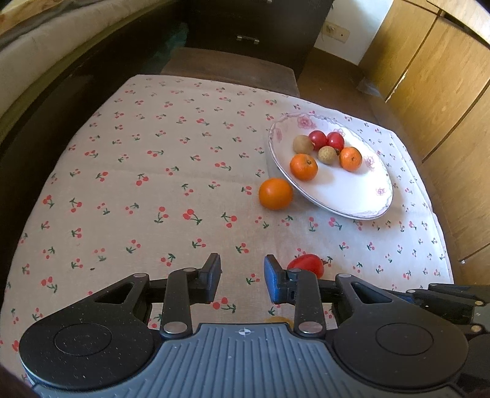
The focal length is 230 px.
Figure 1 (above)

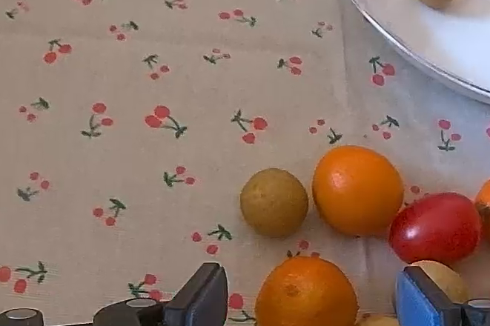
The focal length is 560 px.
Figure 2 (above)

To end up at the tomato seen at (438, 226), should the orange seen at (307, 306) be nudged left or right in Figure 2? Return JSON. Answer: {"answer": "right"}
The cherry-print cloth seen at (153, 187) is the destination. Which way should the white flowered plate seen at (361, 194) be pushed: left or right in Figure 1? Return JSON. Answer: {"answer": "left"}
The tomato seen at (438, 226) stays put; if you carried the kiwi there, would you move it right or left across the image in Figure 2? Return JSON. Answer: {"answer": "right"}
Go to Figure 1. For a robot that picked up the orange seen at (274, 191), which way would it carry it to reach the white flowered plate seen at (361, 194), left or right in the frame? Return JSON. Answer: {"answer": "right"}
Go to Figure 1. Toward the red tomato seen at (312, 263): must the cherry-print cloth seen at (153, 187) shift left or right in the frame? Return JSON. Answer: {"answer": "right"}
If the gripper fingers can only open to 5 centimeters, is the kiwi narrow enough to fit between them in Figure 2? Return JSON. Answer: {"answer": true}
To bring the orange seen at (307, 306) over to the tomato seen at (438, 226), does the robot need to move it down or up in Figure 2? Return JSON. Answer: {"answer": "up"}
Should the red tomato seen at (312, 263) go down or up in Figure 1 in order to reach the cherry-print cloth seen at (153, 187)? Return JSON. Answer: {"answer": "up"}
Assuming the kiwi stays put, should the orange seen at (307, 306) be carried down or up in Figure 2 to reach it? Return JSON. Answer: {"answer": "up"}
